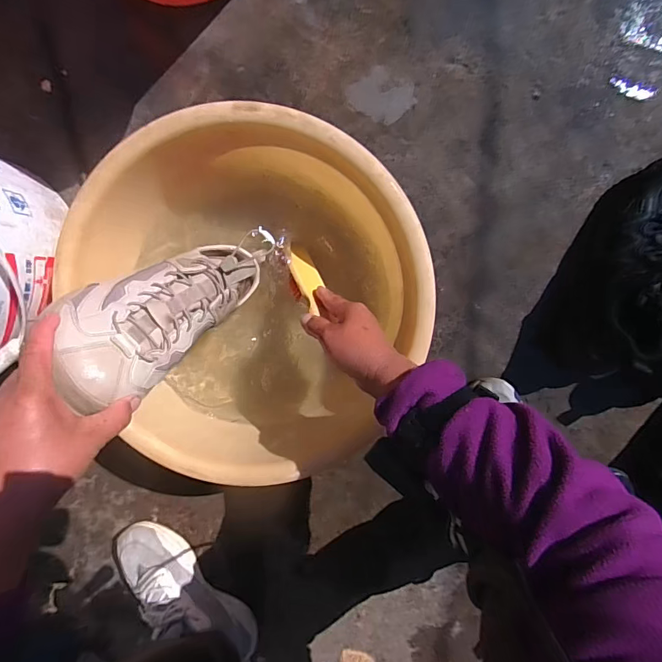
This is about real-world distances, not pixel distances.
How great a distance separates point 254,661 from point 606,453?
61.4cm

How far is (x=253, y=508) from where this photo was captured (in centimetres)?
65.7

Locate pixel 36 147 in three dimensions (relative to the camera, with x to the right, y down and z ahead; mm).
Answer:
(-408, -254, 598)

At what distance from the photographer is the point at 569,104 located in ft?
1.874

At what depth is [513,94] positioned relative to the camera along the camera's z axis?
57.0 centimetres

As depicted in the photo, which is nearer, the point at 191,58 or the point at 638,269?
the point at 638,269

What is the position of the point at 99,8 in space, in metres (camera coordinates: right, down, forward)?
(-0.317, -0.442, 0.593)

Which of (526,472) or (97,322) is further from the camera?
(97,322)

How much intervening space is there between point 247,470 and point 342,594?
318mm

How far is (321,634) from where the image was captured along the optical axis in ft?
2.212

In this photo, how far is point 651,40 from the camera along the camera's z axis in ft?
1.828

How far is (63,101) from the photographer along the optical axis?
59.0cm

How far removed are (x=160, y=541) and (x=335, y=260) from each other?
47.2cm

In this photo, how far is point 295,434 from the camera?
54.1cm

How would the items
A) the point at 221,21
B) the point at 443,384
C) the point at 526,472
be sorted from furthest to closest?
the point at 221,21, the point at 443,384, the point at 526,472

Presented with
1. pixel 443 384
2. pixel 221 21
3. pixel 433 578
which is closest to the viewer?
pixel 443 384

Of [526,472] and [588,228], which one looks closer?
[526,472]

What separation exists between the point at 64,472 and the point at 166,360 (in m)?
0.128

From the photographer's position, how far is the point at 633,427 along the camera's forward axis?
61.5 centimetres

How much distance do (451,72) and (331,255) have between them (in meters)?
0.286

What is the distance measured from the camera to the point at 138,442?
0.486 meters

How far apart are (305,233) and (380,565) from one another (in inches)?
19.66

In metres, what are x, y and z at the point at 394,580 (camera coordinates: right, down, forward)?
(0.096, 0.376, 0.652)
